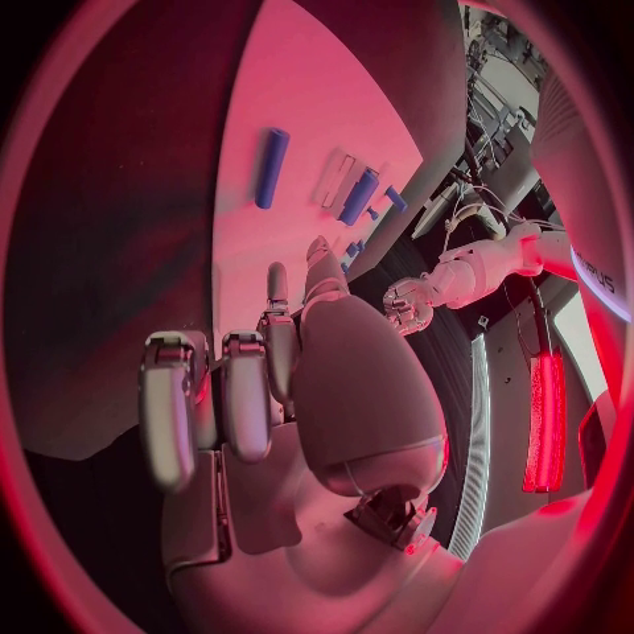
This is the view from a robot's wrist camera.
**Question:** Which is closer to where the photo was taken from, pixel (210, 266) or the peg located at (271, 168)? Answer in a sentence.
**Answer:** Of pixel (210, 266) and the peg located at (271, 168), nearest the camera position is the peg located at (271, 168).

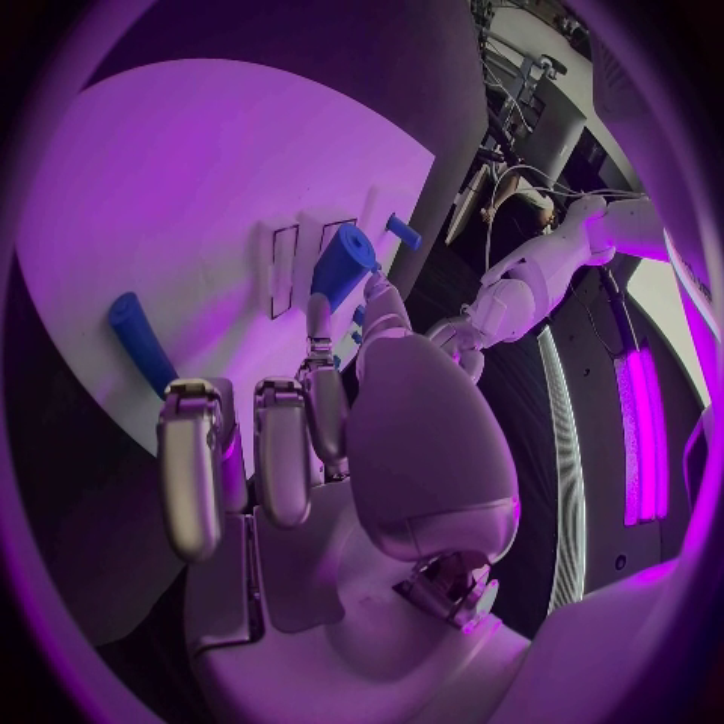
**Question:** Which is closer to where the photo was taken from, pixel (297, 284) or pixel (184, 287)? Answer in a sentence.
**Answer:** Of pixel (297, 284) and pixel (184, 287), nearest the camera position is pixel (184, 287).

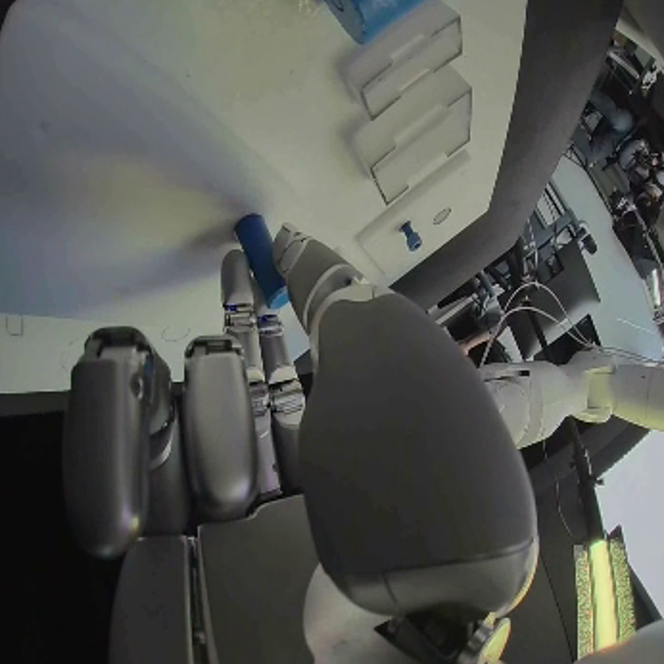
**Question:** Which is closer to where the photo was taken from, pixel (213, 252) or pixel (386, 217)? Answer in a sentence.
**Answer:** Of pixel (213, 252) and pixel (386, 217), nearest the camera position is pixel (213, 252).

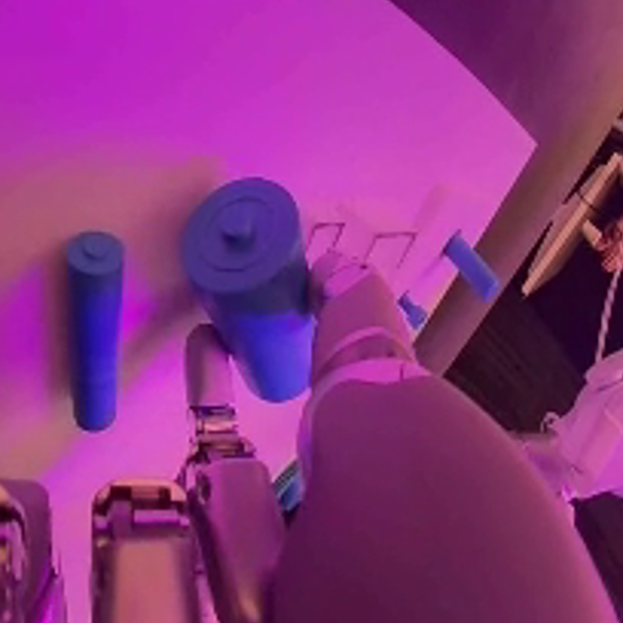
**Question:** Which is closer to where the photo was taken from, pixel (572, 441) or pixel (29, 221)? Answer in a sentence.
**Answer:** Of pixel (572, 441) and pixel (29, 221), nearest the camera position is pixel (29, 221).

